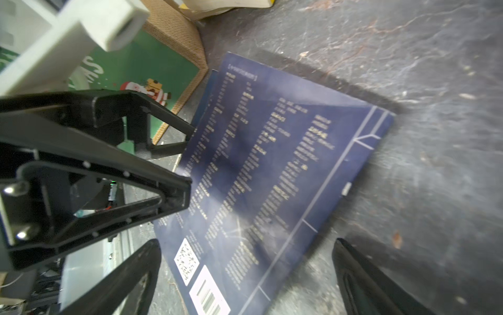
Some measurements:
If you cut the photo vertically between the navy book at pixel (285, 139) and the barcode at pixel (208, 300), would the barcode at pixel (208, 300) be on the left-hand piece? yes
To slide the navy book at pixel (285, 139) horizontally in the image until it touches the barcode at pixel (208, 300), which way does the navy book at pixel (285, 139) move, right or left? left
